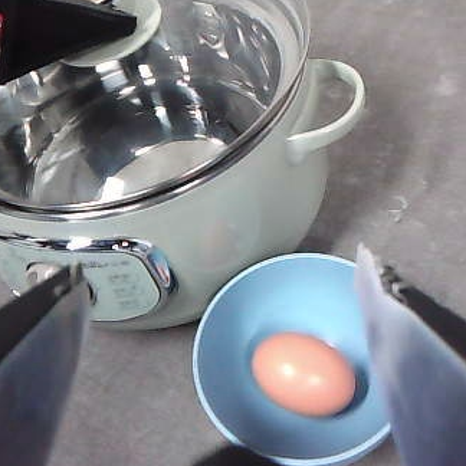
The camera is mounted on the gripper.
With y measured upward from the image's bottom edge, is the y of the steamer at (288, 186) less than the y of the brown egg at (304, 374)? No.
Which edge of the image, right or left, should be trimmed inward to remove the lid at (173, 85) while keeping the steamer at (288, 186)? Left.
Suppose the lid at (173, 85) is rotated so it points at the brown egg at (304, 374). Does it then point left or right in the camera's view? Right.
If the picture were flipped upside down, would the steamer at (288, 186) be above the brown egg at (304, 374)? No.
